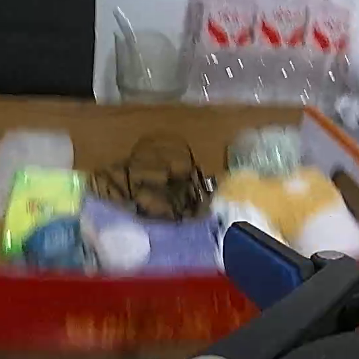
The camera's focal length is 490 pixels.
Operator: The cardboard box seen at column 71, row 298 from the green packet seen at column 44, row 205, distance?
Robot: 10.0 cm
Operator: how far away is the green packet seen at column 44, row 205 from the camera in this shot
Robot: 32.4 cm
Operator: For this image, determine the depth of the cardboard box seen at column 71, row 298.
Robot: 24.2 cm
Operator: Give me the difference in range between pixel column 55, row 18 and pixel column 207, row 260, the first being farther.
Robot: 9.1 cm
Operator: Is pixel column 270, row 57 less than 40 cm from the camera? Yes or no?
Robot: No
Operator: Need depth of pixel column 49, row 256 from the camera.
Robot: 29.1 cm
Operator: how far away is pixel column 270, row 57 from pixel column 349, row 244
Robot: 26.9 cm
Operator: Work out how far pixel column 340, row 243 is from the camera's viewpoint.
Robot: 32.9 cm
